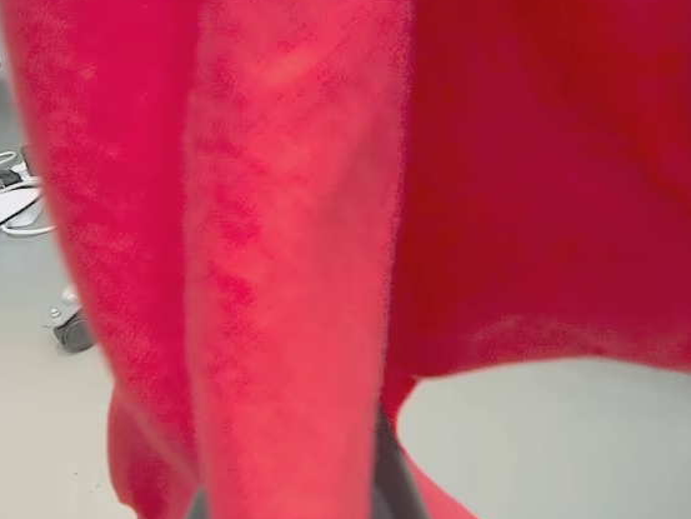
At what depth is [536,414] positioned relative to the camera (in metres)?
0.72

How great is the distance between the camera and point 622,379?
2.466ft

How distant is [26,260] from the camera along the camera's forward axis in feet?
3.47

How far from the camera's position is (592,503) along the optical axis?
61.9 cm

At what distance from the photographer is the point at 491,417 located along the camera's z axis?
28.32 inches

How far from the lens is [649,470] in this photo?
0.65 metres

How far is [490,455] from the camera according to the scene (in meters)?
0.68
